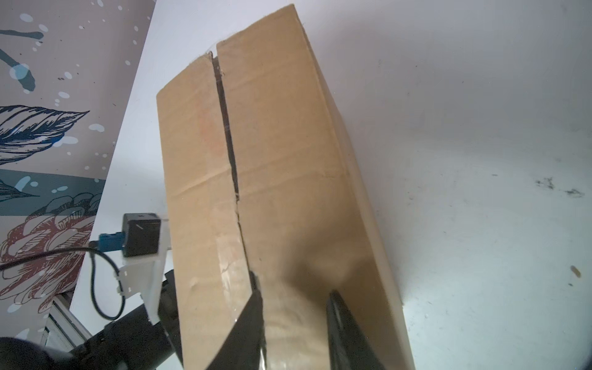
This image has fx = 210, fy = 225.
The distance from the camera to the point at (518,96) is twenty-one centimetres.
For the point at (129,70) versus the point at (534,277), closer to the camera is the point at (534,277).
The segment joining the point at (518,96) and the point at (389,326) has a length of twenty-seven centimetres.
The camera is separated from the point at (467,264) by twenty-one centimetres.
The camera depth at the point at (137,336) is nineteen centimetres.
From the viewpoint of this photo, the point at (389,326) is nine centimetres away.
The point at (66,309) has a depth from the camera of forty-seven centimetres.
